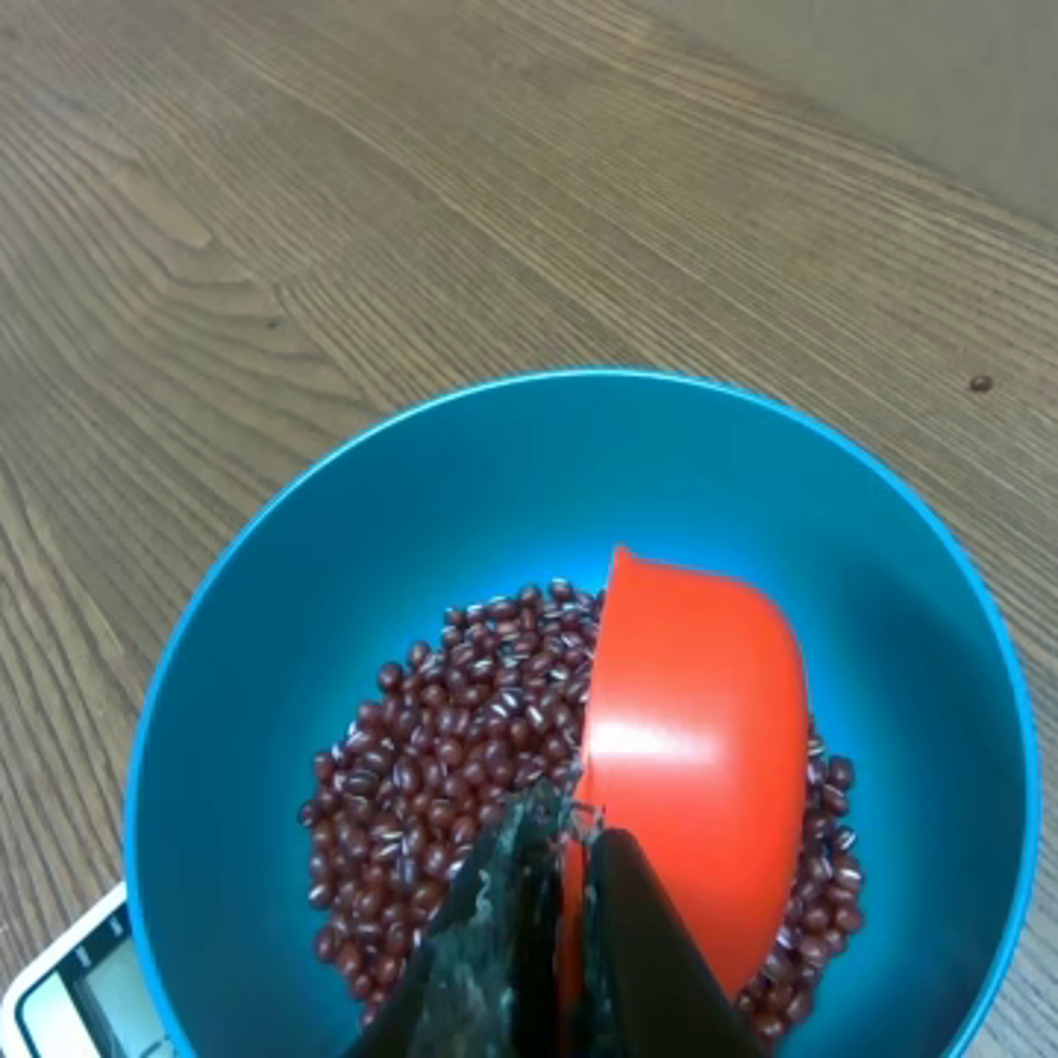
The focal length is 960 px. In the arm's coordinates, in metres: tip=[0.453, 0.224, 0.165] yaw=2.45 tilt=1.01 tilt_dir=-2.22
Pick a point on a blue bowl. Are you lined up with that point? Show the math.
Blue bowl: at (483, 498)
Where the gripper would land if lowered straight down: (627, 1041)
Gap right in the picture ≈ -0.033 m
Gap up in the picture ≈ 0.115 m
Picture right, in the arm's axes = (cos(yaw), sin(yaw)) = (cos(2.45), sin(2.45)) = (-0.770, 0.638)
Picture up, in the arm's axes = (-sin(yaw), cos(yaw)) = (-0.638, -0.770)
Move = gap right × picture right + gap up × picture up = -0.033 × (-0.770, 0.638) + 0.115 × (-0.638, -0.770) = (-0.048, -0.110) m
Goal = tip + move = (0.453, 0.224) + (-0.048, -0.110) = (0.405, 0.114) m
Length of the move = √((-0.048)² + (-0.110)²) = 0.120 m
Lined up (within 0.02 m)? 0.120 ≥ 0.02, so no
